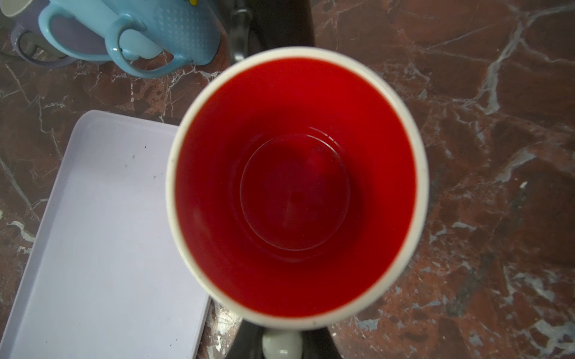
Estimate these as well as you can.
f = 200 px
Of pixel (108,115) and pixel (385,38), which sits deeper in the scene?
Pixel (108,115).

Seen from the camera, which is farther off, pixel (400,323) or pixel (147,67)?
Pixel (147,67).

For pixel (163,129) and pixel (368,340), which is farther from the camera?
Pixel (163,129).

